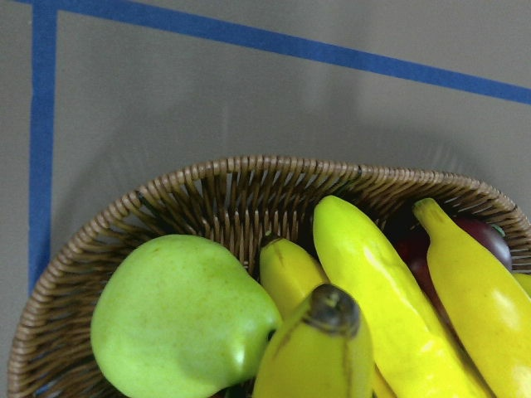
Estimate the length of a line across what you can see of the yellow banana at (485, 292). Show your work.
True size ≈ 3.1 cm
Edges: (447, 312), (515, 278)
Apparent size = √((515 - 447)² + (312 - 278)²) = 76 px
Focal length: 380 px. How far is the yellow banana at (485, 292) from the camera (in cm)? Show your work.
Depth = focal length · true size / apparent size = 380 · 3.1 / 76 = 15.5 cm
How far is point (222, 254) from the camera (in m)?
0.173
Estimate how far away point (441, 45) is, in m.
0.230
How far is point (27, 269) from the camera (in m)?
0.196
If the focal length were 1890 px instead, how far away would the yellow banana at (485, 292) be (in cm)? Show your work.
Depth = focal length · true size / apparent size = 1890 · 3.1 / 76 = 77.1 cm
